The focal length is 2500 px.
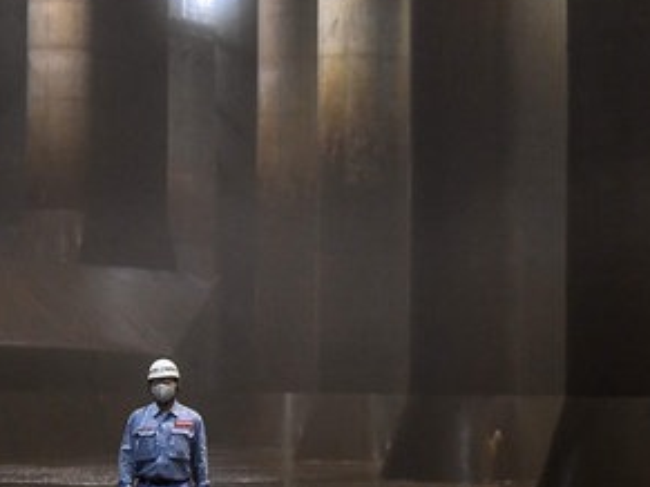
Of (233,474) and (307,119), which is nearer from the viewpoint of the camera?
(233,474)

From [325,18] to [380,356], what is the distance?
19.1ft

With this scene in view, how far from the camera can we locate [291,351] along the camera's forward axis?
4719 centimetres

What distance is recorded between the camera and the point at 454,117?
1292 inches

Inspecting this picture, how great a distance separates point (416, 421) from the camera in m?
33.4

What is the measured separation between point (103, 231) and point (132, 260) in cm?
116

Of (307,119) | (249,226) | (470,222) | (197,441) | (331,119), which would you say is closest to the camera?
(197,441)

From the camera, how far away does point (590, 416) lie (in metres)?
25.4

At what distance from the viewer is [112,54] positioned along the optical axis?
46.5 meters

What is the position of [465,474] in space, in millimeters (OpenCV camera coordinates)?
(1849, 3038, 32763)

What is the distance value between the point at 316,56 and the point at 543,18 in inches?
613

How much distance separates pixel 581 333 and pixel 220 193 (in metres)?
36.0

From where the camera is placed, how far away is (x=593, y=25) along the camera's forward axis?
2562 cm

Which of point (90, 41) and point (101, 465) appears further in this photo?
point (90, 41)

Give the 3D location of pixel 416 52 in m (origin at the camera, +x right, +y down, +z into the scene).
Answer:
(1.22, -2.54, 33.31)

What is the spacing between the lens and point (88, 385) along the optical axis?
43441 mm

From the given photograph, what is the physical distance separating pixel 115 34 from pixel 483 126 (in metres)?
15.2

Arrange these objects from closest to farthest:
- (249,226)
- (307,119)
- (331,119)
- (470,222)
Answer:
(470,222), (331,119), (307,119), (249,226)

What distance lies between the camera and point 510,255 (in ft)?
108

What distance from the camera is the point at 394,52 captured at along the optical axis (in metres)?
40.7

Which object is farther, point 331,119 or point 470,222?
point 331,119

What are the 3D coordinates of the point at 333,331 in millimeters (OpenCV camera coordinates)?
(143, 1409, 39885)

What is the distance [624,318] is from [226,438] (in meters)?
23.7
